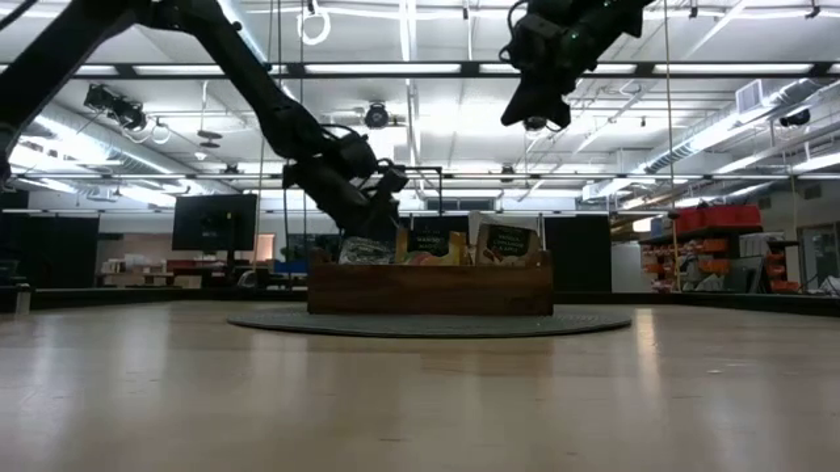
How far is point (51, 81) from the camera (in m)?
0.43
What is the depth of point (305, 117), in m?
0.61
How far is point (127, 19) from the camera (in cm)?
49.7
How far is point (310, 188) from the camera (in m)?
0.63
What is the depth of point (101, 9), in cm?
45.8
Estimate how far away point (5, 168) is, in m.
0.40
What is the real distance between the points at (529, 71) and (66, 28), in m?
0.52
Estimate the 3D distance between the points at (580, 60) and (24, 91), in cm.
61.2
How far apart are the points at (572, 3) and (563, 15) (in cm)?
1.8
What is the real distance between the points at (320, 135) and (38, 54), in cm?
30.7
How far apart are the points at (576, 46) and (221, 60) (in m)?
0.46
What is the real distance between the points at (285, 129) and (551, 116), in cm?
38.7
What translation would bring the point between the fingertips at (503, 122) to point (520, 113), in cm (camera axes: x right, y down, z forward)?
2.0, -0.9, -1.2
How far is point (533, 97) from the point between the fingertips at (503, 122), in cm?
4.9
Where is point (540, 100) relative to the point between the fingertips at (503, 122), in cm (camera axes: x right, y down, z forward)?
4.4, -2.3, -2.1
